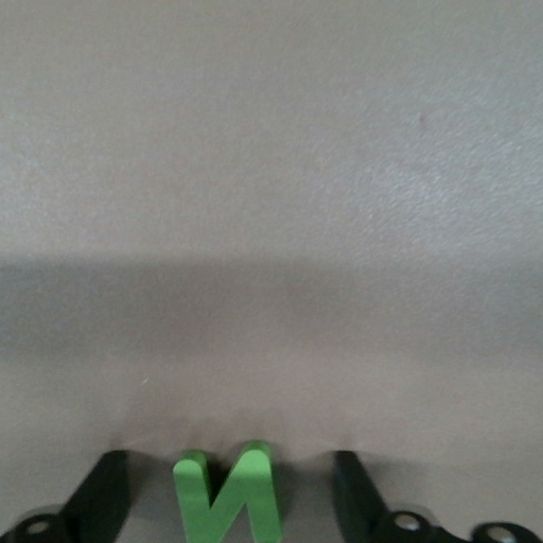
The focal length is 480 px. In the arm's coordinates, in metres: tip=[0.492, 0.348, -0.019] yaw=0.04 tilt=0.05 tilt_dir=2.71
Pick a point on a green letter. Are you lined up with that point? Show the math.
Green letter: pixel (208, 516)
Spot straight below the gripper: (230, 467)
Gap right in the picture ≈ -0.004 m
Gap up in the picture ≈ -0.006 m
Picture right, in the arm's axes = (cos(yaw), sin(yaw)) = (cos(0.04), sin(0.04)) = (0.999, 0.040)
Picture up, in the arm's axes = (-sin(yaw), cos(yaw)) = (-0.040, 0.999)
Move = gap right × picture right + gap up × picture up = -0.004 × (0.999, 0.040) + (-0.006) × (-0.040, 0.999) = (-0.004, -0.006) m
Target = tip + move = (0.492, 0.348) + (-0.004, -0.006) = (0.488, 0.342) m
Distance to move = √((-0.004)² + (-0.006)²) = 0.007 m
Lined up (within 0.02 m)? 0.007 < 0.02, so yes
